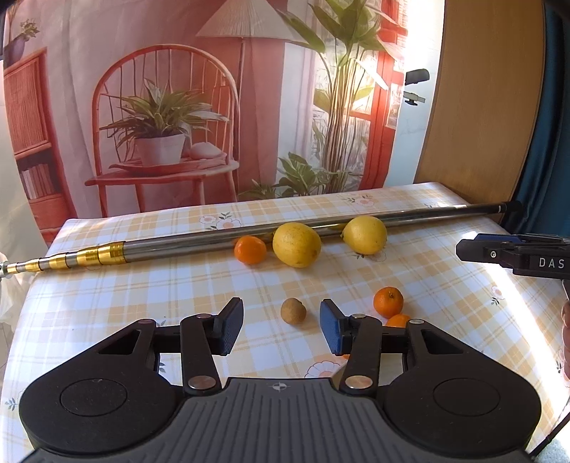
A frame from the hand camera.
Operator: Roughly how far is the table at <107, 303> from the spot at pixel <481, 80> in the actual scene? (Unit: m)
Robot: 0.898m.
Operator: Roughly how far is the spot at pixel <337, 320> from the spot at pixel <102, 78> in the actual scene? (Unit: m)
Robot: 0.740m.
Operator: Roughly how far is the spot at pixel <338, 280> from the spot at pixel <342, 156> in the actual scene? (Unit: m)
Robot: 0.552m.
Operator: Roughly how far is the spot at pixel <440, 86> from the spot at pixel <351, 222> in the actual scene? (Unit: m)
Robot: 0.536m.
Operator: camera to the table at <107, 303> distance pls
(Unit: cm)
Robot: 26.4cm.
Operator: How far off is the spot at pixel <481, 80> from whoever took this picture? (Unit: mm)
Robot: 447mm.
